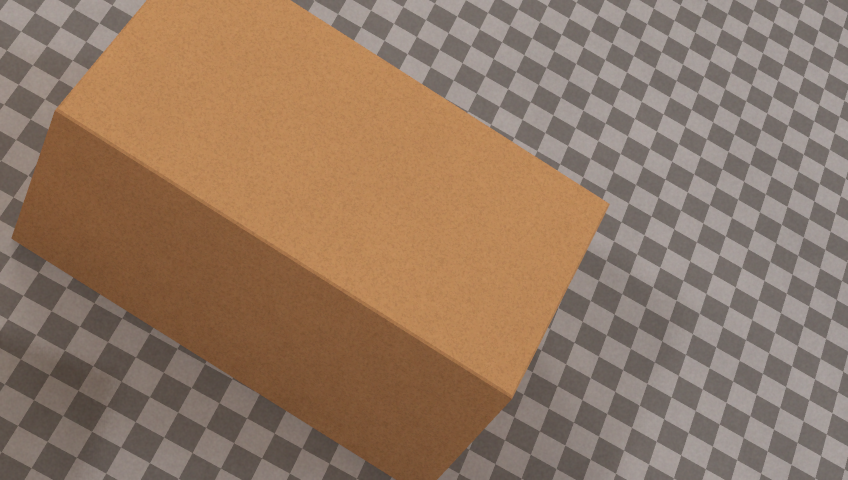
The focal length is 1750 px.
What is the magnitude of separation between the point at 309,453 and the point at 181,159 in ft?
0.437

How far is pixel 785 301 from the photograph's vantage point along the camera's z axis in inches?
31.65

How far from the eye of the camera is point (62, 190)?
2.090 ft

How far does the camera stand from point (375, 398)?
648mm

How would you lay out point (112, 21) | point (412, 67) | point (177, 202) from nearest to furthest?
point (177, 202)
point (112, 21)
point (412, 67)

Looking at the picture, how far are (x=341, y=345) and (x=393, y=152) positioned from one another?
0.244 ft

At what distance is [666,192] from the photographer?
812 mm

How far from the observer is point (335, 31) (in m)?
0.668

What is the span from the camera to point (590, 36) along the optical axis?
845 millimetres

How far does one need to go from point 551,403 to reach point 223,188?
0.189m

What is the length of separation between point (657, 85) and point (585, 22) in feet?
0.152

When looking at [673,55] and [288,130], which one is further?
[673,55]

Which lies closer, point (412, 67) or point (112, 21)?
point (112, 21)

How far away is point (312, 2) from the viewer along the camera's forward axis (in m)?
0.792

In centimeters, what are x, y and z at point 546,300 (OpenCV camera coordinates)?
(4.5, 2.2, 63.9)

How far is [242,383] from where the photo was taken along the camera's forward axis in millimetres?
679

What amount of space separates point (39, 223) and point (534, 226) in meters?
0.186

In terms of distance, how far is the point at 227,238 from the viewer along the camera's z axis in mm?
615

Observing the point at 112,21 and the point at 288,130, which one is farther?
the point at 112,21

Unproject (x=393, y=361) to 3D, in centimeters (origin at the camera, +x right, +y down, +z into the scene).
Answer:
(-1.1, 4.3, 62.6)

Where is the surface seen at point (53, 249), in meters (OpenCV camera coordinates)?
(-0.141, 0.004, 0.667)

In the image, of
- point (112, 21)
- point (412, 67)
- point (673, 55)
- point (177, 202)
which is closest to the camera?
point (177, 202)

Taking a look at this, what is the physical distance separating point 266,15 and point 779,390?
289mm
